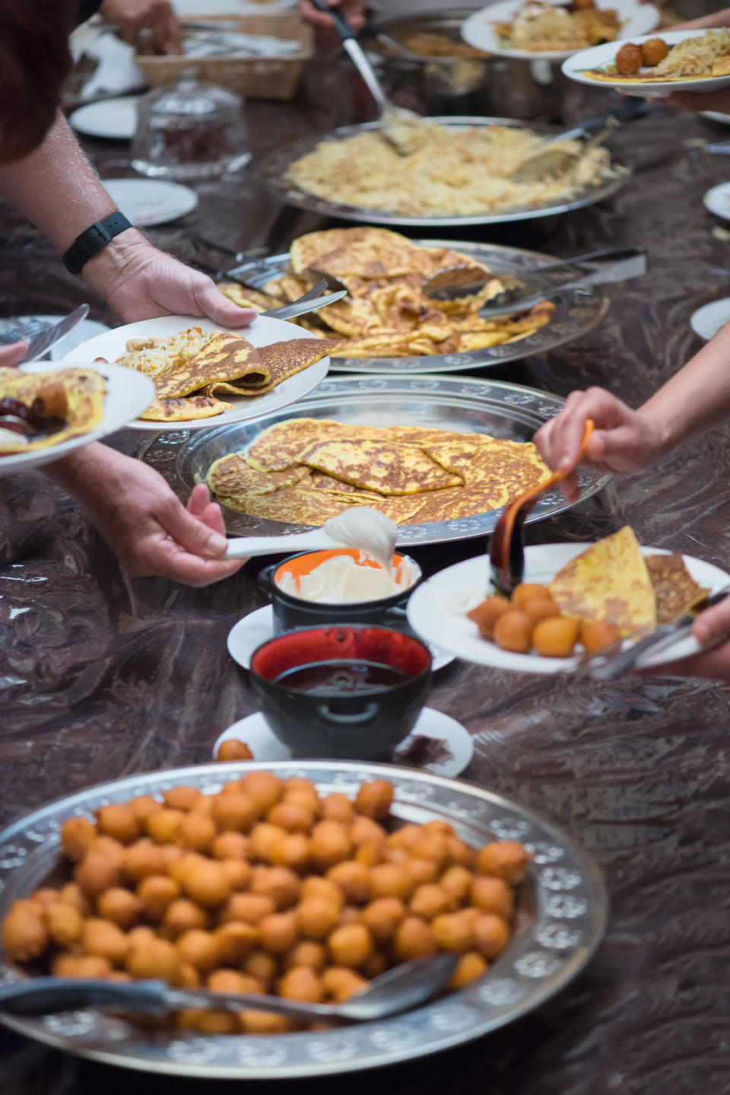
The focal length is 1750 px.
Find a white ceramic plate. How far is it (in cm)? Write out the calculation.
Location: (241, 403)
Endpoints: (74, 351), (322, 379)
Span in pixels = sqrt((322 - 74)^2 + (379 - 351)^2) = 250 px
True span: about 22.4 cm
Distance from the camera = focal length * true span / span in pixels = 1750 * 22.4 / 250 = 156.8 cm
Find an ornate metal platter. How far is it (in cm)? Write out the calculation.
Location: (378, 412)
Endpoints: (134, 454), (607, 478)
Span in pixels = sqrt((607 - 134)^2 + (478 - 454)^2) = 474 px
True span: about 44.1 cm
Distance from the camera = focal length * true span / span in pixels = 1750 * 44.1 / 474 = 162.8 cm
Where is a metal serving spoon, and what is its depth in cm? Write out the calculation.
Location: (513, 530)
Endpoints: (491, 583), (588, 418)
Span in pixels = sqrt((588 - 491)^2 + (583 - 418)^2) = 191 px
True span: about 12.9 cm
Distance from the camera = focal length * true span / span in pixels = 1750 * 12.9 / 191 = 118.2 cm
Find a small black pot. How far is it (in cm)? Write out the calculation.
Location: (343, 712)
Endpoints: (255, 692), (428, 690)
Span in pixels = sqrt((428 - 255)^2 + (692 - 690)^2) = 173 px
True span: about 11.3 cm
Distance from the camera = focal length * true span / span in pixels = 1750 * 11.3 / 173 = 114.3 cm
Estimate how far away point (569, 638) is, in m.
1.110
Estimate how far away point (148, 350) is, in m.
1.571
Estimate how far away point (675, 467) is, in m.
1.608
